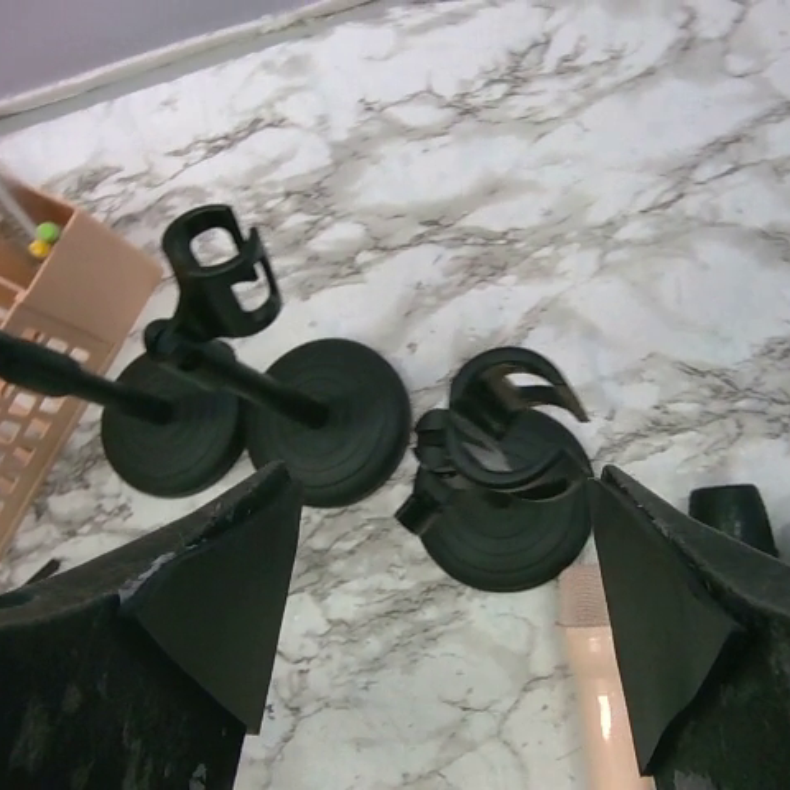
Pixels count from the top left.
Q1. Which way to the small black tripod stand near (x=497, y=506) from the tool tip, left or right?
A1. For the small black tripod stand near (x=497, y=506), it's right.

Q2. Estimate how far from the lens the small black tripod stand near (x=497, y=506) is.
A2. I'd estimate 38.0 cm.

